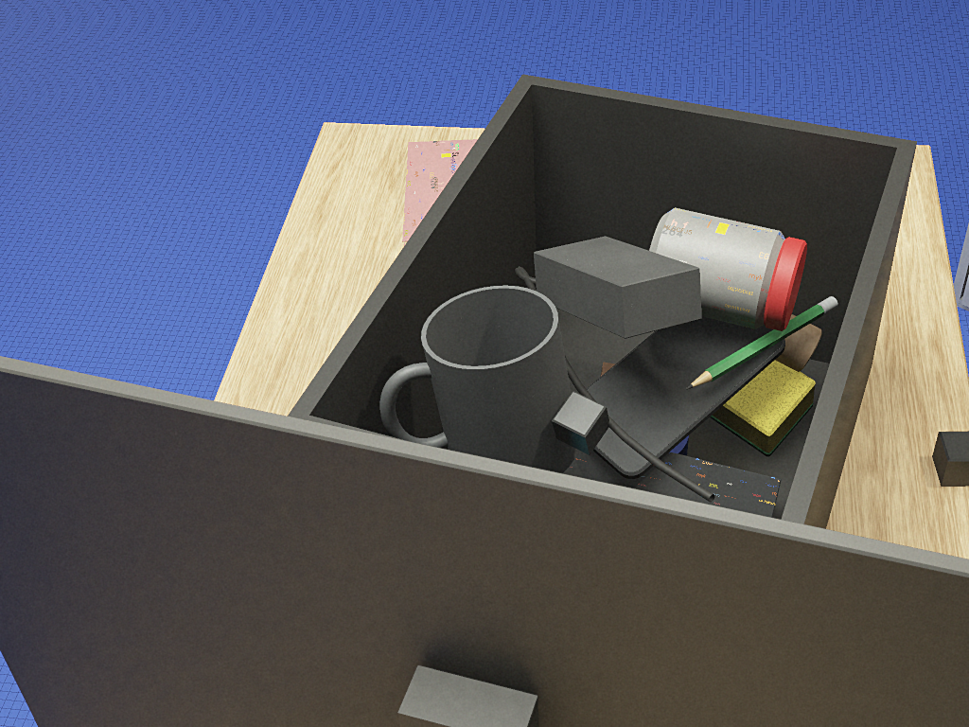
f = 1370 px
Operator: Please tell me the depth of the mug at [493, 395] as seen from the camera. I need it in m. Number only.
Robot: 0.833
Operator: How far does the point at [9, 202] lie from the point of view of this shot in m? Number only.
Robot: 2.834
Operator: What's the z-distance of the jar at [735, 266] from the camera in m? Number only.
Robot: 0.947
Operator: How far is the pencil at [765, 342] from the jar at [735, 266] in m? Number only.
Robot: 0.066
Operator: Do you think the pencil at [765, 342] or the cube at [581, 422] is closer to the camera?
Robot: cube
Operator: Find the depth of the point at [771, 473]. I need it in m. Number only.
Robot: 1.043
Operator: What depth does the camera see the point at [127, 724] at in m? Number only.
Robot: 0.743
